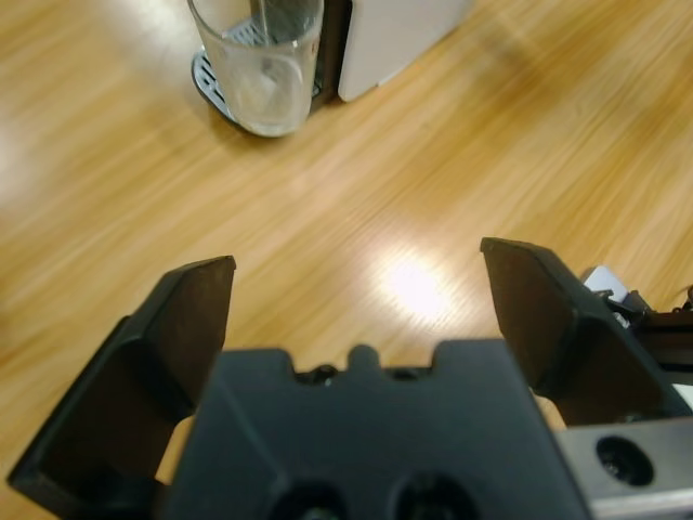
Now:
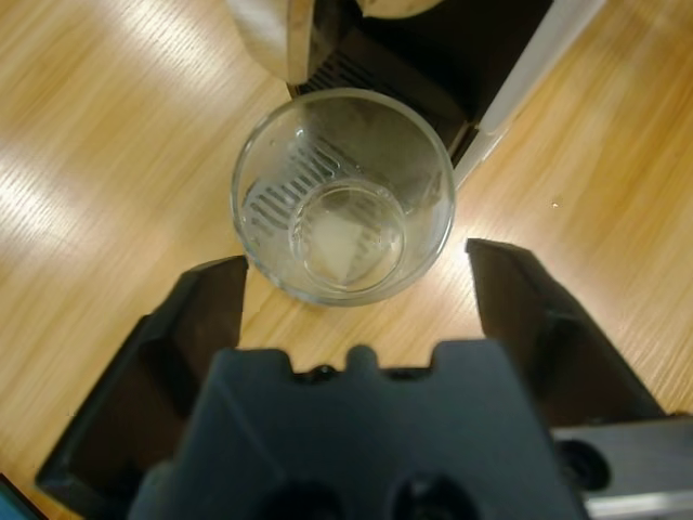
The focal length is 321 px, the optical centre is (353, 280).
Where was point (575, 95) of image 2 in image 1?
[450, 65]
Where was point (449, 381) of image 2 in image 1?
on the gripper
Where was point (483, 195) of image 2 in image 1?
[376, 109]
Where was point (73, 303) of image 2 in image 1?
[34, 104]
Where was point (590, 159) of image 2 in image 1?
[451, 107]
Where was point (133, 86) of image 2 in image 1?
out of view
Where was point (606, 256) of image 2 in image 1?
[450, 169]
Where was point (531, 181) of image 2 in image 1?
[410, 109]
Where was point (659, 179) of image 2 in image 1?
[495, 131]
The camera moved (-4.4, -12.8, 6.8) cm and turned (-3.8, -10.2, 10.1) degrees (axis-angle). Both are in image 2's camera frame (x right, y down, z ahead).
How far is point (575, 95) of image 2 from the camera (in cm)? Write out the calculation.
In image 1: (450, 65)
Lens distortion: small
Without the rotation = (450, 65) rotated by (3.8, 10.2, -10.1) degrees = (476, -4)
Shift in x = 476 - 575 = -99 px
Pixels from centre = 476 - 353 = 123 px
Depth = (focal length × move right - pixels from centre × move ahead) / shift = (321 × (-4.4) - 123 × 6.8) / (-99) = (-1412.4 - 836.4) / (-99) = -2248.8 / (-99) = 22.7 cm
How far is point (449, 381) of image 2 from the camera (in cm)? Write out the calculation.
In image 1: it moves with the camera, so can't triangulate
Depth by eye ≈ 5.2 cm
